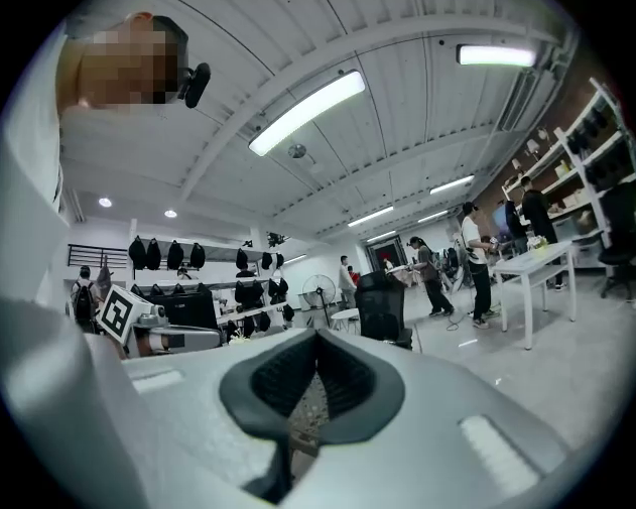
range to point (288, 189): 2.63 m
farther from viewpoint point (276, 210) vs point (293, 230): point (293, 230)
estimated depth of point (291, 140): 1.65 m
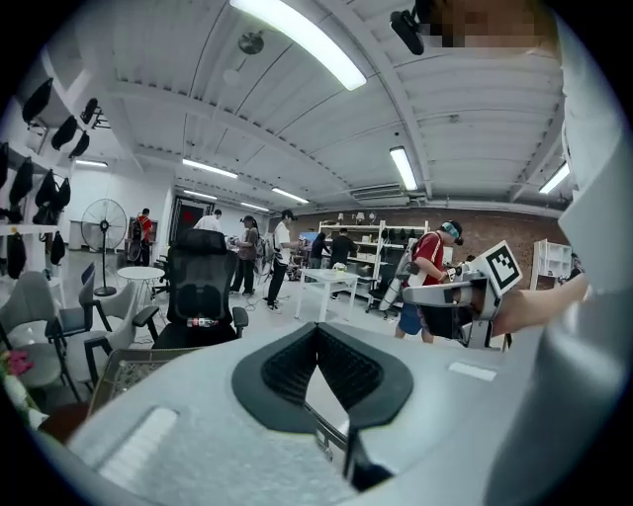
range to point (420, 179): 2.60 m
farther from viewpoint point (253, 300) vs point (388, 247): point (388, 247)
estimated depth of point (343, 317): 2.41 m
